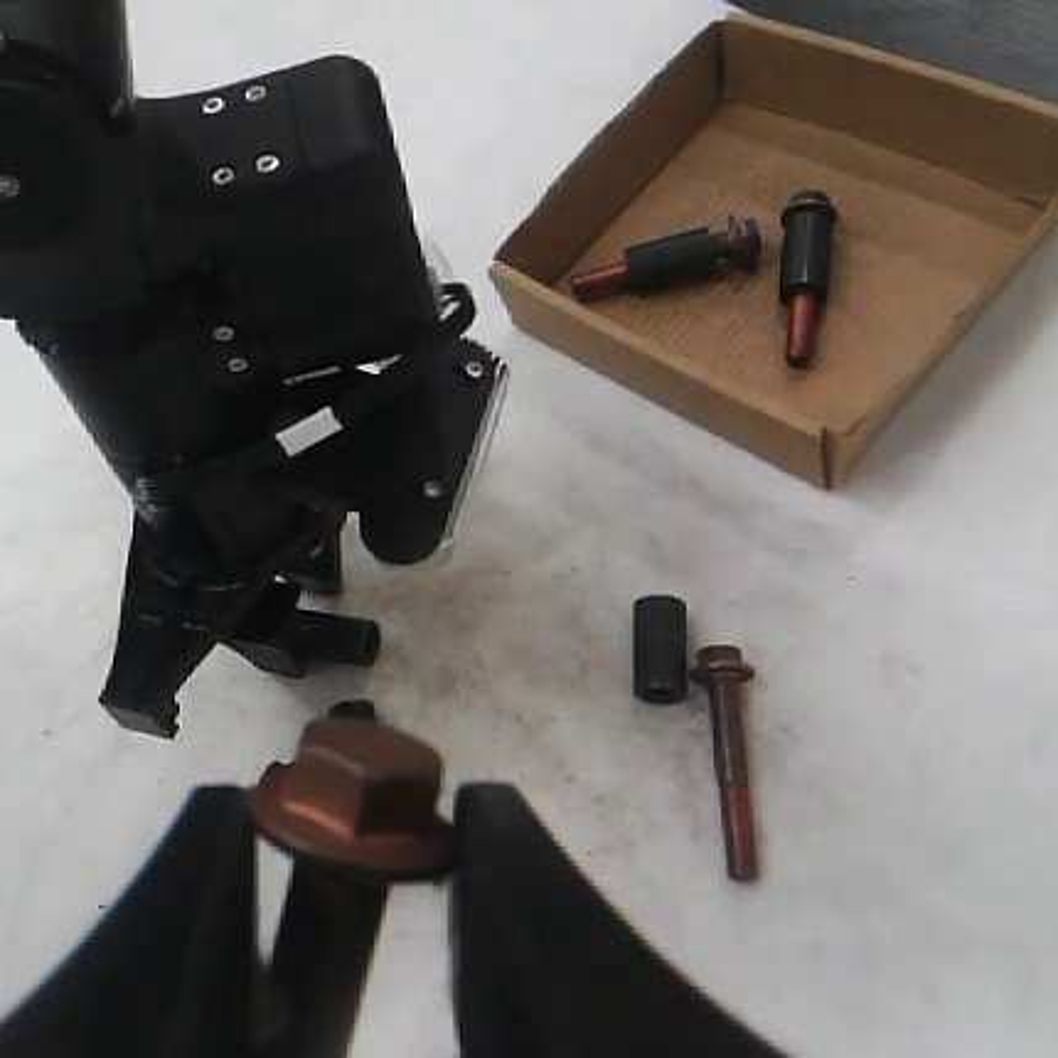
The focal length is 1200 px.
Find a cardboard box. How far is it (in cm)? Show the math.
Location: (948, 111)
Opposite edges: (647, 394), (921, 65)
Size in pixels = √((921 − 647)² + (394 − 65)²) = 428 px
True size ≈ 15.9 cm
Depth = focal length × true size / size in pixels = 1200 × 15.9 / 428 = 44.6 cm
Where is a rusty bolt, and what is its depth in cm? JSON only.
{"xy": [348, 800], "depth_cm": 10.7}
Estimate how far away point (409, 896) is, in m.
0.413
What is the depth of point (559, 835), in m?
0.406
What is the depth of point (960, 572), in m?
0.404
